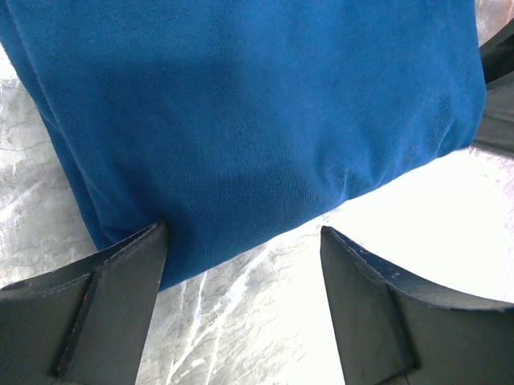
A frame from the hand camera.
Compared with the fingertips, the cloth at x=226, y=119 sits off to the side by 9 millimeters left.
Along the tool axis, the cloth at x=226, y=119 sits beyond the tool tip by 41 millimeters.
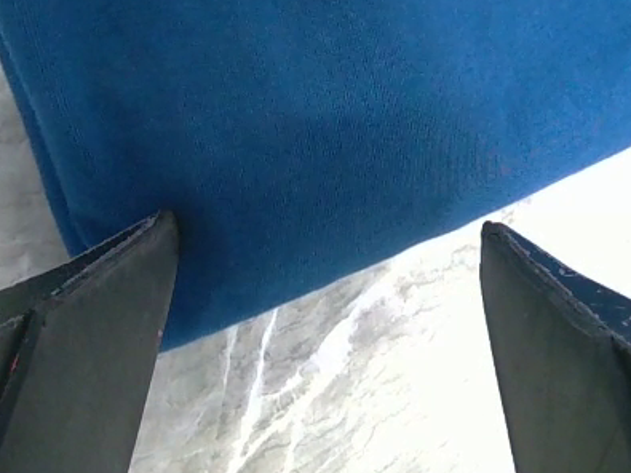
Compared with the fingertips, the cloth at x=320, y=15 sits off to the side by 3 millimeters left.
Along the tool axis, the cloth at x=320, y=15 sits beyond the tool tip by 45 millimeters.
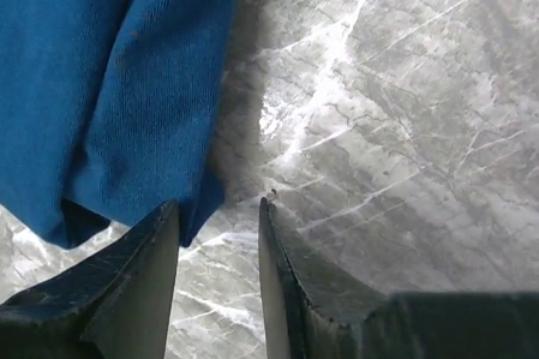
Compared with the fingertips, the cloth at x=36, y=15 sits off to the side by 53 millimeters left.
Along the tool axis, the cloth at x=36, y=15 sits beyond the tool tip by 37 millimeters.
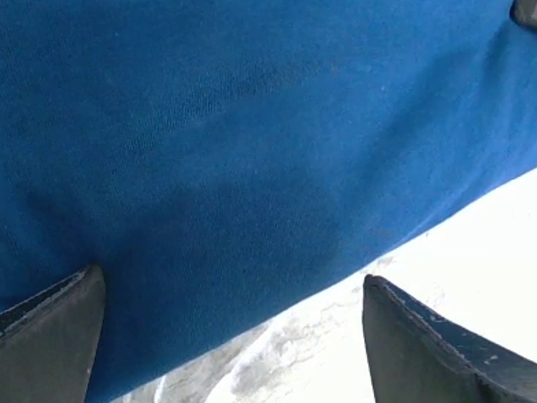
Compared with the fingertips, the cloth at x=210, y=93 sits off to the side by 7 millimeters left.
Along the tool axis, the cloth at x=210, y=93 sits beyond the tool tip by 42 millimeters.
